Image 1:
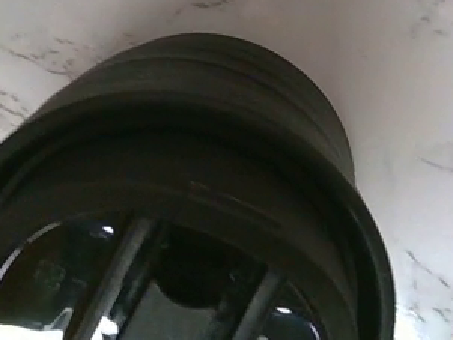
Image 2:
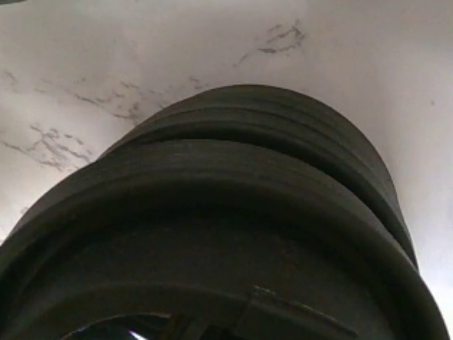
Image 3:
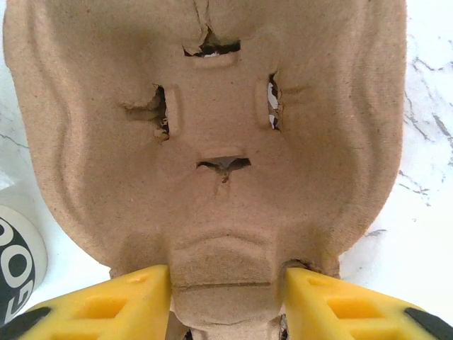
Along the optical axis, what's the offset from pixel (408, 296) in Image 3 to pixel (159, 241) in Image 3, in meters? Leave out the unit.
-0.057
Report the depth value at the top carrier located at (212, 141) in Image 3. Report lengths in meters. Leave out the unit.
0.120
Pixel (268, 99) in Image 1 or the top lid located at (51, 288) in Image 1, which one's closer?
top lid located at (51, 288) in Image 1
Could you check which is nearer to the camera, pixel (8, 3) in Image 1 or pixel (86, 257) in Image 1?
pixel (86, 257) in Image 1
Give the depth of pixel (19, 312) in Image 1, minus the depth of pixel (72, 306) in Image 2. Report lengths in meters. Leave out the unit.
0.028
